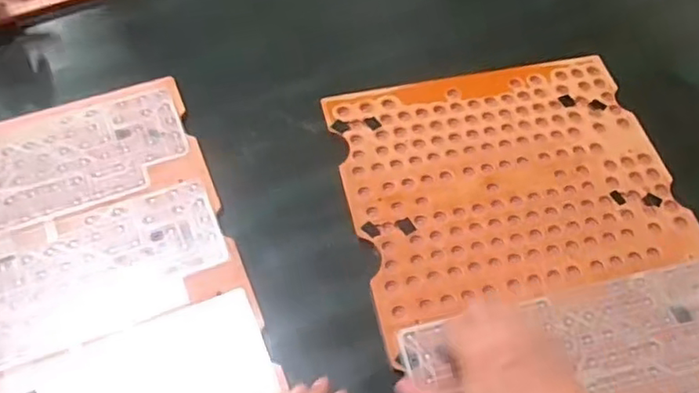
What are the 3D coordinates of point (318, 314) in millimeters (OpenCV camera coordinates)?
(-24, 99, 507)

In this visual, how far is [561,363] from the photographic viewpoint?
0.383 metres

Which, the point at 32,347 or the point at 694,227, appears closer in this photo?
the point at 32,347

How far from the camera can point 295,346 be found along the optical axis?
48.7 centimetres

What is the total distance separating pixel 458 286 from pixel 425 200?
0.088 m

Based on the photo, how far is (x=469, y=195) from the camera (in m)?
0.560

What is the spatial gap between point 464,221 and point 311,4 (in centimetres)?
100.7

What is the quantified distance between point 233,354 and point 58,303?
0.495ft

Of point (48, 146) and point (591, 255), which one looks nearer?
point (591, 255)

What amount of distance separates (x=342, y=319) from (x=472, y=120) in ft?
0.813

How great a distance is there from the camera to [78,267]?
1.715 ft

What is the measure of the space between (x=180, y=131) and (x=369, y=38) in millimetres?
980

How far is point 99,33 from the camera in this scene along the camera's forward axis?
0.683m

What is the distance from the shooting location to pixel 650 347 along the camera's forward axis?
48.4 centimetres

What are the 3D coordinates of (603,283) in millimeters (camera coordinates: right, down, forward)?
(225, 77, 516)

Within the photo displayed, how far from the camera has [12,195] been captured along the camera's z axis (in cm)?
55.6

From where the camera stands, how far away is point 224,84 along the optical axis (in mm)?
645

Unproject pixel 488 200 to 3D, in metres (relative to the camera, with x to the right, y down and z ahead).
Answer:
(0.132, 0.004, 0.557)

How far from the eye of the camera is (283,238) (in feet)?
1.774

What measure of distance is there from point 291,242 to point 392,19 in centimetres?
107.1
